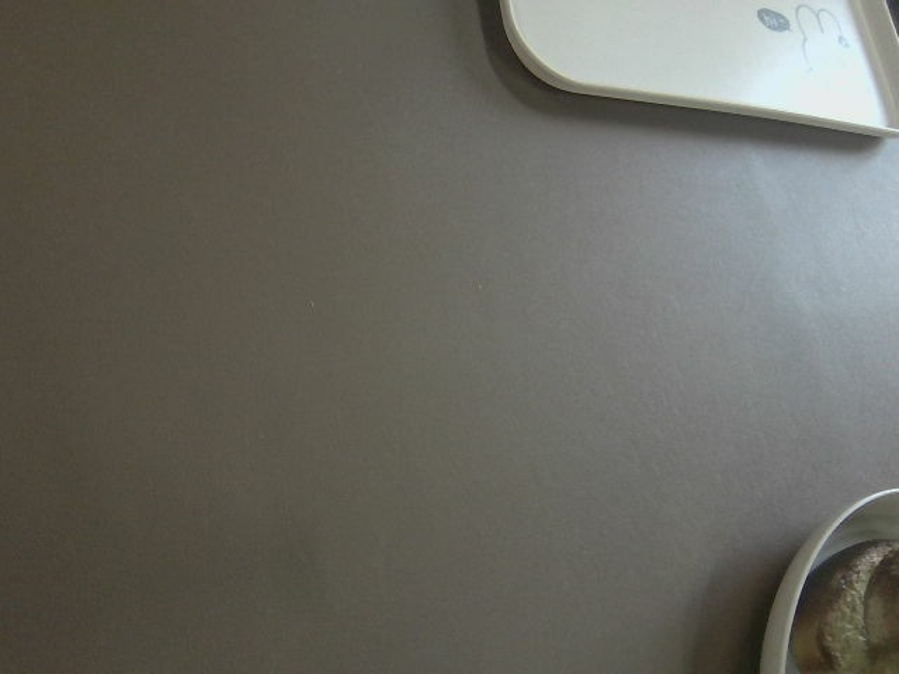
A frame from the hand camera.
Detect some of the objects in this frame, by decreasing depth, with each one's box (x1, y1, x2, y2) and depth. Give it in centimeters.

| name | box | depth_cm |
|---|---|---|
| white tray | [501, 0, 899, 136] | 42.1 |
| white bowl | [760, 489, 899, 674] | 30.0 |
| brown bread | [791, 541, 899, 674] | 26.4 |

